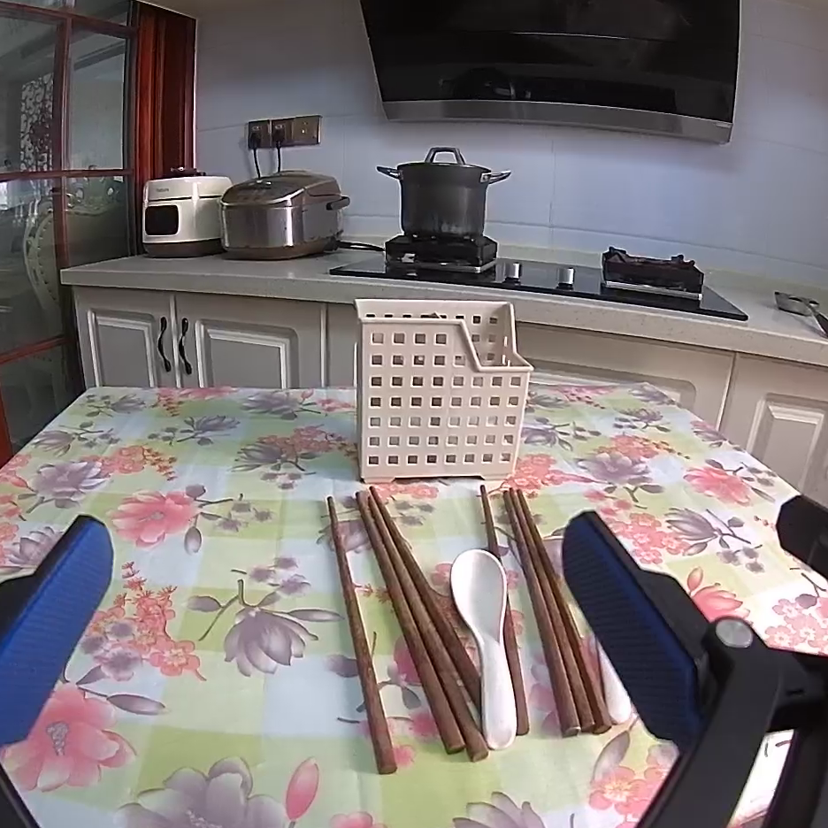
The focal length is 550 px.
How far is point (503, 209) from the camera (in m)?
1.362
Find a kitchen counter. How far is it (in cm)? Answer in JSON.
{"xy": [605, 308], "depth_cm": 78.8}
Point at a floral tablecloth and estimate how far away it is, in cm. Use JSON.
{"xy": [181, 581], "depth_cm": 33.7}
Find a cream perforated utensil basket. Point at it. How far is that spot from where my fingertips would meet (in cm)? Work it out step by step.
Where the fingertips would meet: pixel (336, 510), depth ≈ 13.1 cm
Cream perforated utensil basket: pixel (437, 394), depth ≈ 44.4 cm
Forward = object depth - fingertip depth = 44.4 - 13.1 = 31.3 cm
Right of the fingertips ≈ 8.2 cm
Down from the fingertips ≈ -1.3 cm
Distance = sqrt(forward^2 + right^2 + down^2) = sqrt(31.3^2 + 8.2^2 + (-1.3)^2) = 32.4 cm
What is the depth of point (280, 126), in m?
1.568
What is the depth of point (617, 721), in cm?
21.2
